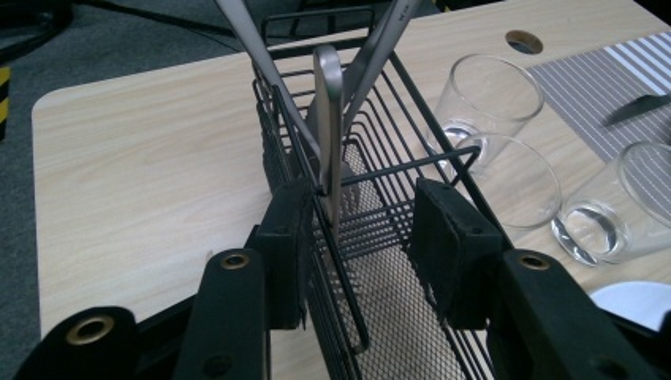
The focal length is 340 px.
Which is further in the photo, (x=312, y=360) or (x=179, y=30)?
(x=179, y=30)

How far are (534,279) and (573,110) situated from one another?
411mm

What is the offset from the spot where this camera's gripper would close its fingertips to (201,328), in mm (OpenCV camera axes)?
(-31, 15, -59)

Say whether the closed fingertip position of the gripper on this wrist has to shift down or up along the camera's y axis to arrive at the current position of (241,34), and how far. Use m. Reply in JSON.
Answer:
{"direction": "up", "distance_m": 0.082}

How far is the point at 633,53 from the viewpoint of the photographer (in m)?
0.45

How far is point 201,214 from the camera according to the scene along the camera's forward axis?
278 mm

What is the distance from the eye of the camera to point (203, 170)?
299 mm

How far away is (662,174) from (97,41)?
1.59 meters

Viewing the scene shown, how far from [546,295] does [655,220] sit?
0.761 ft

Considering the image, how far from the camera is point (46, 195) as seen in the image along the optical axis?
10.74 inches

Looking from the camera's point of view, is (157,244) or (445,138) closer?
(445,138)

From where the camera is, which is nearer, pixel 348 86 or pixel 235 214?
pixel 348 86

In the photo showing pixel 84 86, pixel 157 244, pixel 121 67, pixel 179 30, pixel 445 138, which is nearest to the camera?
pixel 445 138

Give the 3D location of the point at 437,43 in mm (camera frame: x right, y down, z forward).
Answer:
(127, -182, 425)

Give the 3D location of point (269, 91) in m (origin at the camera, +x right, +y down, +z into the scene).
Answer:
(-0.035, -0.053, 0.183)

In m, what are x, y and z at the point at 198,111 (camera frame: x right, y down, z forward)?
(-0.132, -0.076, 0.331)

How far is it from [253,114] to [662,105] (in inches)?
18.50

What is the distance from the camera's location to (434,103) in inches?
14.51

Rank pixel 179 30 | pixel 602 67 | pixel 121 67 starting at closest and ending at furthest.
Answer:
pixel 602 67
pixel 121 67
pixel 179 30

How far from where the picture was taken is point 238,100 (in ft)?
1.13

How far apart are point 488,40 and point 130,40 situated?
1.33m

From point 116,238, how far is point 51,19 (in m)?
1.45

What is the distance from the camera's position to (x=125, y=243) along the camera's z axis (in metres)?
0.26

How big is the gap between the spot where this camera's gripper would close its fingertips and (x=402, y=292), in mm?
169

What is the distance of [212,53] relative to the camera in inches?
50.76

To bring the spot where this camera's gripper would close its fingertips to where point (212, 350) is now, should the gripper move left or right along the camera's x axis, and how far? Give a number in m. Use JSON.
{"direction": "left", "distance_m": 0.028}

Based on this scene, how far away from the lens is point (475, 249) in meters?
0.07
